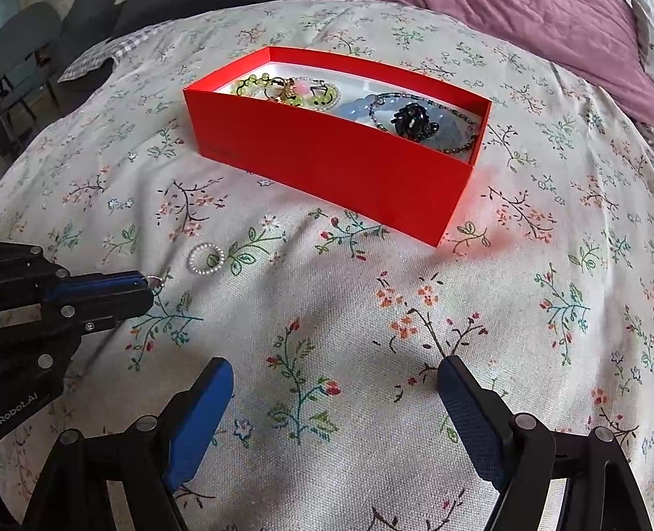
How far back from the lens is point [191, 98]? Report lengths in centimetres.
16.1 cm.
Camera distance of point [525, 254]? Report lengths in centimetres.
14.8 cm.
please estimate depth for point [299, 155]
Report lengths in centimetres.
15.8 cm.
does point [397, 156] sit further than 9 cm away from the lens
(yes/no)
Yes.
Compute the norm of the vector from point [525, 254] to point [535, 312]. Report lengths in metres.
0.036 m.
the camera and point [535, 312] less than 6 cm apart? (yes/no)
No.
